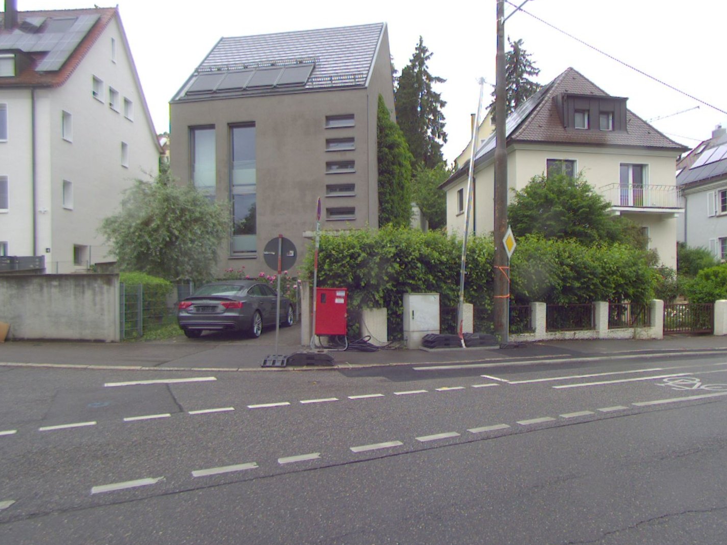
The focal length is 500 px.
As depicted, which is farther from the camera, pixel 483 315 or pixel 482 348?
pixel 483 315

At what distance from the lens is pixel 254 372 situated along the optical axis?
27.0ft

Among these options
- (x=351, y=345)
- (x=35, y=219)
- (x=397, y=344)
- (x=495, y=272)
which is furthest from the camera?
(x=35, y=219)

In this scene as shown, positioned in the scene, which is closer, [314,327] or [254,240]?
[314,327]

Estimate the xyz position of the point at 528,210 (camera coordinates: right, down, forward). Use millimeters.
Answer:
(6005, -2161, 18267)

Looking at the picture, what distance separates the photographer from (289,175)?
1901 cm

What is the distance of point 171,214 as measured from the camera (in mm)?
14911

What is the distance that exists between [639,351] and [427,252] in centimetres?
534

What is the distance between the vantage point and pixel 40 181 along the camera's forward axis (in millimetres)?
22396

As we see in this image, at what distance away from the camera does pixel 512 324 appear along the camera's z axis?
13.0m

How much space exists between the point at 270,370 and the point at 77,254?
2072cm

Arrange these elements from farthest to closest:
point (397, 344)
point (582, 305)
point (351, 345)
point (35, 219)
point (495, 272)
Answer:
point (35, 219)
point (582, 305)
point (495, 272)
point (397, 344)
point (351, 345)

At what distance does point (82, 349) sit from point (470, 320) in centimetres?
859

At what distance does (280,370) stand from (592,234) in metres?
13.6

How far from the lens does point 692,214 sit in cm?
3453

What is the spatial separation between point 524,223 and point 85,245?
2048cm

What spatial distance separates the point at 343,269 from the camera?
11360mm

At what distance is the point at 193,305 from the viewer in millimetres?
11905

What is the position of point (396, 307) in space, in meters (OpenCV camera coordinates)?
(0.73, 0.75, 11.19)

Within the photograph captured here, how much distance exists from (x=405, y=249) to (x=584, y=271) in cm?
566

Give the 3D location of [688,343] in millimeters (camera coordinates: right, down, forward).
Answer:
(8707, 1834, 13174)

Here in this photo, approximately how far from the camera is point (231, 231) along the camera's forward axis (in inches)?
773

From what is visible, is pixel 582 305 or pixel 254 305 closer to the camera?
pixel 254 305
